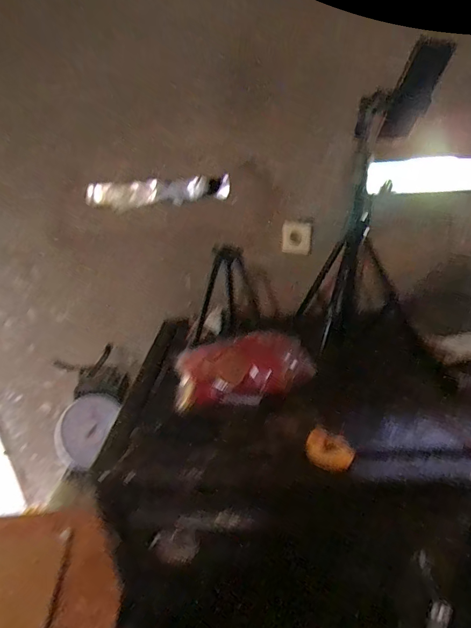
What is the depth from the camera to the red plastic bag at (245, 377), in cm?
78.7
